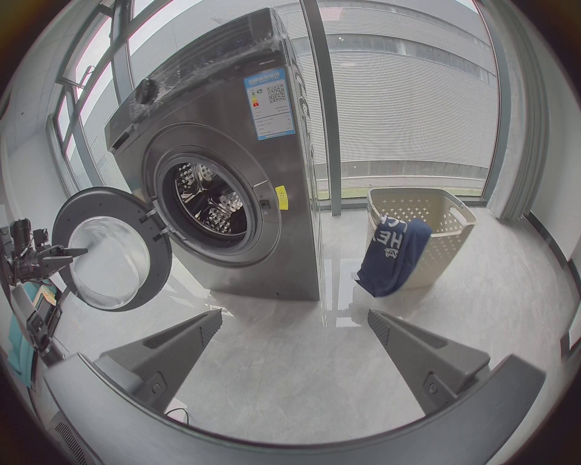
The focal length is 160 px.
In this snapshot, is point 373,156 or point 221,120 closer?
point 221,120

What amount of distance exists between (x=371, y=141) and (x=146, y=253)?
1253 mm

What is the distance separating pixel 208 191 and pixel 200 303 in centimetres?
56.0

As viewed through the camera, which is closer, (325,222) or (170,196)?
(170,196)

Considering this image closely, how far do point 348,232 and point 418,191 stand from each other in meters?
0.459

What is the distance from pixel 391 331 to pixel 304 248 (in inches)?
13.10

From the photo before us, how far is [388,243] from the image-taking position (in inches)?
14.95

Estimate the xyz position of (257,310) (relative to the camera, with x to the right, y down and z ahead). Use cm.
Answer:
(-14.1, 33.7, 63.1)

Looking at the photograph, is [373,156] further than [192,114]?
Yes

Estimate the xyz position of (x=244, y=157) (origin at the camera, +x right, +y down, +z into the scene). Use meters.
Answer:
(-0.088, -0.142, 0.274)

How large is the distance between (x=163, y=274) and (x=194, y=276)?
193mm

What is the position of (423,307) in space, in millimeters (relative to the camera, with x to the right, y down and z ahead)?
(535, 304, 478)

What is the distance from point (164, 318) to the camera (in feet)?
2.060

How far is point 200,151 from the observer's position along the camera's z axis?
279 mm

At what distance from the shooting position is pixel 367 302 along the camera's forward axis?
1.855 feet

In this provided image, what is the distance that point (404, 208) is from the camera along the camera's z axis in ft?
1.869

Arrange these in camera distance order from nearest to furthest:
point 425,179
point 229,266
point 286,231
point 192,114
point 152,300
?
point 192,114 → point 286,231 → point 229,266 → point 152,300 → point 425,179

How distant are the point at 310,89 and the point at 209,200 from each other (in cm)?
78.5

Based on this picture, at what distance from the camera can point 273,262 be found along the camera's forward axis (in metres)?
0.461

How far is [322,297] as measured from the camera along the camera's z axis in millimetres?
629

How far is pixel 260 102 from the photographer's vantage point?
0.205 m

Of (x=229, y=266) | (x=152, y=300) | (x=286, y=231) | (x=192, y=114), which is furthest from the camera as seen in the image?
(x=152, y=300)

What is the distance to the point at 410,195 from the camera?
533 mm
